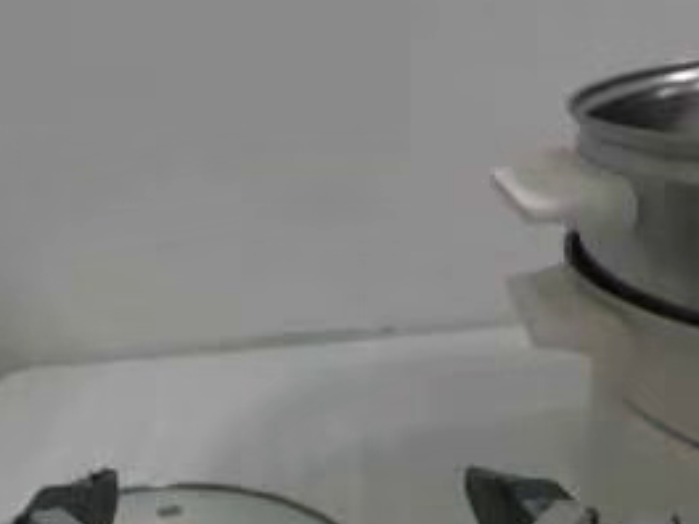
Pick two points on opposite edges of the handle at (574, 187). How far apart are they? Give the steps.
Real size ≈ 5.7 cm
Edges: (499, 187), (631, 187)
Size in pixels = 631 - 499 = 132 px
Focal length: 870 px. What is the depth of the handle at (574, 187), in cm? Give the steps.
Distance from the camera = focal length · real size / size in pixels = 870 · 5.7 / 132 = 37.6 cm
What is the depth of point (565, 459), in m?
0.53
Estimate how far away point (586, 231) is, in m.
0.37
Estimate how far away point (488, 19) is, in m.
0.66
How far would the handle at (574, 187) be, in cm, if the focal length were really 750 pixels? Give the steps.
Distance from the camera = focal length · real size / size in pixels = 750 · 5.7 / 132 = 32.4 cm
